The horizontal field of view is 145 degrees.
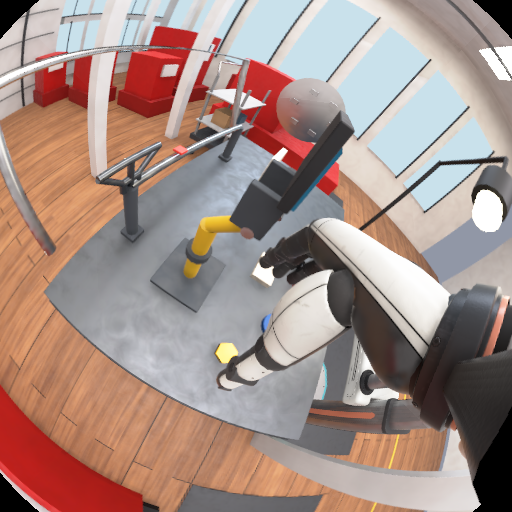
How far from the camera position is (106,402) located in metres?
0.72

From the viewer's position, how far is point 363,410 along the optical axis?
461mm

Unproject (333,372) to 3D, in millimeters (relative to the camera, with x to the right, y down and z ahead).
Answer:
(688, 1034, 1500)

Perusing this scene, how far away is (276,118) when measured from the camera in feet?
7.68

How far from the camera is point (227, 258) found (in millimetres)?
594

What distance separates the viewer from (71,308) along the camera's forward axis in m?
0.32

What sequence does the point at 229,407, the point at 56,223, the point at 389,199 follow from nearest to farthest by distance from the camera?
1. the point at 229,407
2. the point at 56,223
3. the point at 389,199

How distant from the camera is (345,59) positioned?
228.8 centimetres

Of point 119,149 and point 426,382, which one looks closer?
point 426,382

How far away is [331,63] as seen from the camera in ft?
8.09

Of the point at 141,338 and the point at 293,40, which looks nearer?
the point at 141,338

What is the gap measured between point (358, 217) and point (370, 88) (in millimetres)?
2725

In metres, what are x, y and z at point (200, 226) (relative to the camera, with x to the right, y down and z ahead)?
(-0.095, -0.051, 0.337)

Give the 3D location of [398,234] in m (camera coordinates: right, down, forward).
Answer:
(3.558, -0.537, 4.164)

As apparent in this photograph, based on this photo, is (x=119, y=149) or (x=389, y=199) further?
(x=389, y=199)

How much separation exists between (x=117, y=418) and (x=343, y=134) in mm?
1472

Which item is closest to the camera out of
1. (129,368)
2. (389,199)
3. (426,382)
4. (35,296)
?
(426,382)

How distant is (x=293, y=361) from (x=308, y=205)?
925mm

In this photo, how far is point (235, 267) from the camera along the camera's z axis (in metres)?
0.59

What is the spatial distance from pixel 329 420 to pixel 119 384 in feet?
3.68

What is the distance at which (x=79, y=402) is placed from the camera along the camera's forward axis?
627 millimetres

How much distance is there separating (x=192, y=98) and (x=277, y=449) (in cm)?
464.4

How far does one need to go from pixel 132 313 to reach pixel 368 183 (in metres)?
5.07
